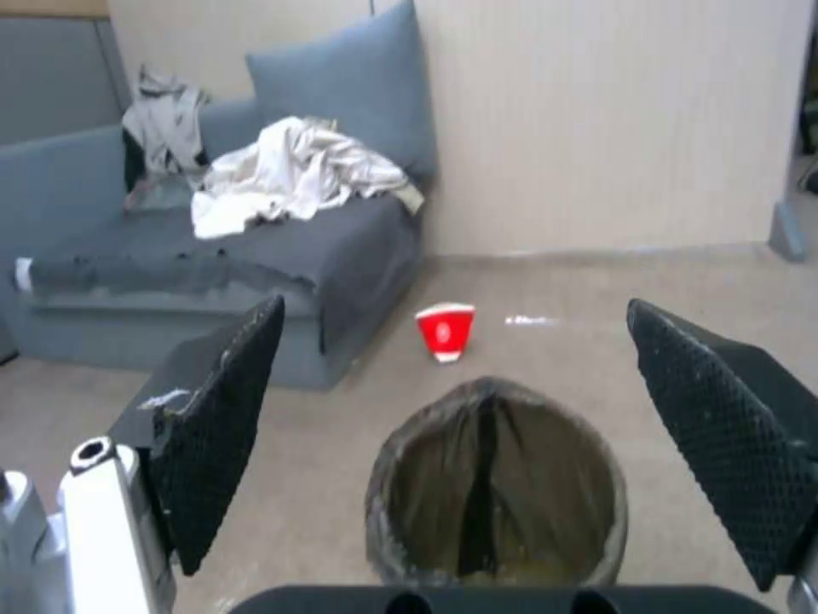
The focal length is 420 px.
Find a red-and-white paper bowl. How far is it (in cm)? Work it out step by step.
Position in the image: (444, 322)
Endpoints: (425, 341), (472, 320)
Size in pixels = sqrt((472 - 425)^2 + (341 - 320)^2) = 51 px
Physical size: about 12.8 cm
Distance = focal length * physical size / size in pixels = 420 * 12.8 / 51 = 105.4 cm
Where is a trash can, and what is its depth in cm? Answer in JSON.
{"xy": [495, 489], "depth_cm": 55.4}
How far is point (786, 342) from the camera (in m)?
0.940
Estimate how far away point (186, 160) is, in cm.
166.7
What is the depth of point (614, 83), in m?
1.310
